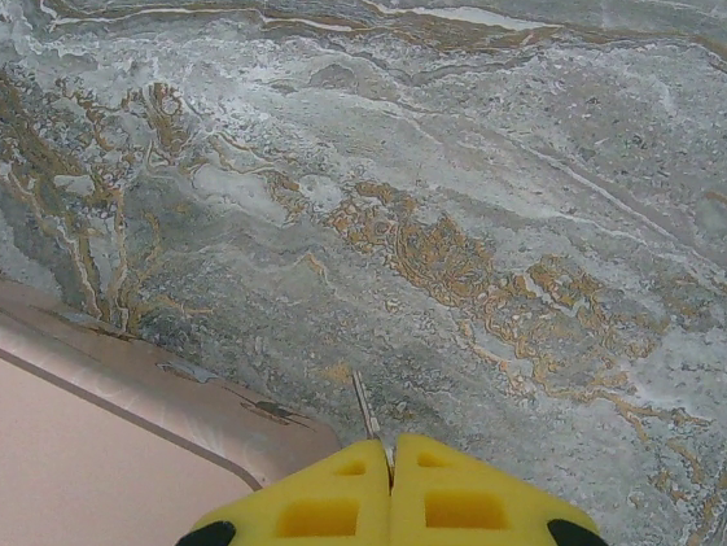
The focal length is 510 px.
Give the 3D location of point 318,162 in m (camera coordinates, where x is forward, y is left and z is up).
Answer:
(0.190, 0.017, 0.041)

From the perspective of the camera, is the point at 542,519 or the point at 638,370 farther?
the point at 638,370

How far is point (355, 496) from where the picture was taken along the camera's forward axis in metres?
0.071

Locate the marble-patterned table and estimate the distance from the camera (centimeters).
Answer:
[512, 196], 18.2 centimeters

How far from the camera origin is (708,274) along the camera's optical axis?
172mm

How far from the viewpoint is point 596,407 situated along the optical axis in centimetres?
16.5

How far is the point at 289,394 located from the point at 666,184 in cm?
15.5

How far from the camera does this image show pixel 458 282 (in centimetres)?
17.7

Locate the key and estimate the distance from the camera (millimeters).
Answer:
[367, 416], 168 millimeters

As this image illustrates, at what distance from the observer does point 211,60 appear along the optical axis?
0.202 metres

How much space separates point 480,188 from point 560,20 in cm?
7.9

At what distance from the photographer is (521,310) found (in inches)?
6.83

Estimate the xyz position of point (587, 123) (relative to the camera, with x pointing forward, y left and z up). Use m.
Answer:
(0.186, -0.084, 0.056)

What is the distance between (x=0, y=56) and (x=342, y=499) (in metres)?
0.231

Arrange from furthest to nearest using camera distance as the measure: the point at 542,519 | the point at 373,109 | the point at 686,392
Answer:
the point at 373,109
the point at 686,392
the point at 542,519

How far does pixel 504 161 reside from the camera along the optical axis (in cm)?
18.5

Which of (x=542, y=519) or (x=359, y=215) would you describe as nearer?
(x=542, y=519)

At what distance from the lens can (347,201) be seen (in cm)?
18.6

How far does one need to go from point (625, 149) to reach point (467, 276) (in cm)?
7.7
